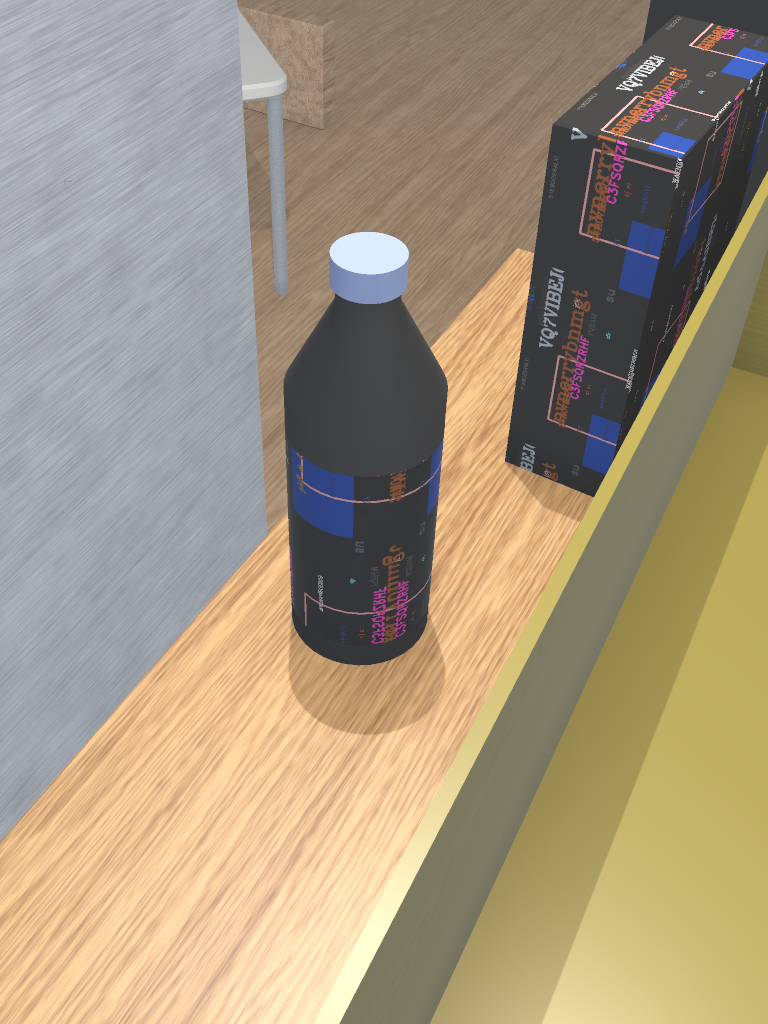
The camera sees the bottle located at (363, 461) at a depth of 46 cm.
The point at (677, 101) and the point at (88, 969) differ in depth, and the closer of them is the point at (88, 969).
The camera is separated from the box located at (631, 238) by 53 cm.
The camera sees the point at (215, 737) at a depth of 52 cm.
The range from the camera to the point at (395, 536) is 49 cm.
When the point at (765, 633) and the point at (200, 177) are compared by camera distance, the farther is the point at (200, 177).
Looking through the camera, the point at (382, 394) is about 44 cm away.
